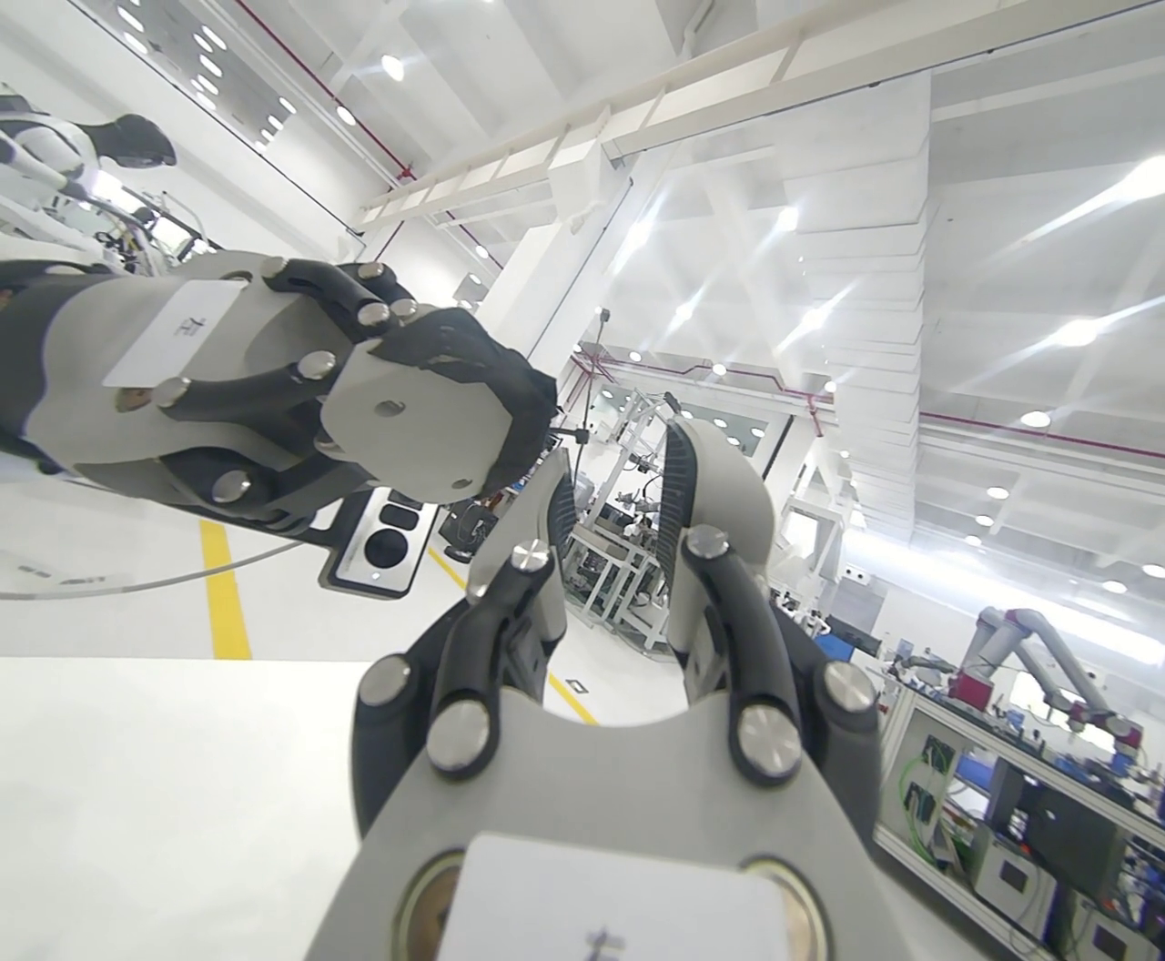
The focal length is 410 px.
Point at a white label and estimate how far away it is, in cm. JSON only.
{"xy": [528, 899], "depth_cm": 4.5}
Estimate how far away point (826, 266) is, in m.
3.874
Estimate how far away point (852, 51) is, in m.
2.276
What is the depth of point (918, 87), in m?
2.525
